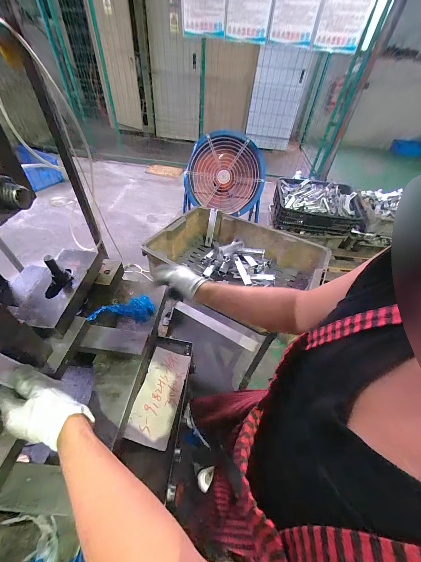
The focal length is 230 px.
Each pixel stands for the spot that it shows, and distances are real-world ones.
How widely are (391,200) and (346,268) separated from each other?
568 millimetres

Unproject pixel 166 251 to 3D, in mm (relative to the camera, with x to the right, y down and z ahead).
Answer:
(-166, -114, 859)

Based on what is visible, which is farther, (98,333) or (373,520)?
(98,333)

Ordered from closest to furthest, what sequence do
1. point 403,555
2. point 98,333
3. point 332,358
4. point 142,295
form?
point 403,555
point 332,358
point 98,333
point 142,295

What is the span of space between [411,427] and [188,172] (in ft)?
4.391

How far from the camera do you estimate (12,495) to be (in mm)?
306

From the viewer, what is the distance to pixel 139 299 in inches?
21.92

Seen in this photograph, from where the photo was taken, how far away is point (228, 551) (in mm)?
325

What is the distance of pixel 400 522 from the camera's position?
11.1cm

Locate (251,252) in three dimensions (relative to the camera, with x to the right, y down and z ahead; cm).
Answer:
(16.9, -11.7, 93.1)

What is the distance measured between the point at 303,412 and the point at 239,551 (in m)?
0.273

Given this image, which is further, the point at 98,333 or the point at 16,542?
the point at 98,333

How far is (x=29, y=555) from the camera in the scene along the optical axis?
29.0 cm

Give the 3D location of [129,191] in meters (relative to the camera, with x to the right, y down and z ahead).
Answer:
(-0.887, -0.984, 2.471)

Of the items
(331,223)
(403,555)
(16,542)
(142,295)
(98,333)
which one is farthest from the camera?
(331,223)

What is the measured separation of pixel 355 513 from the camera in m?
0.126

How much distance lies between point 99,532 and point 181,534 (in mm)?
76

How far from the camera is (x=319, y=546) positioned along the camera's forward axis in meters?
0.132

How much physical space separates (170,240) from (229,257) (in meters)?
0.238

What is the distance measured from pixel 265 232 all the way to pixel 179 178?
6.648 ft

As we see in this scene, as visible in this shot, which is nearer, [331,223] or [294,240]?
[294,240]

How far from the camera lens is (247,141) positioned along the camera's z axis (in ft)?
3.932

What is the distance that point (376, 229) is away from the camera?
163.0cm
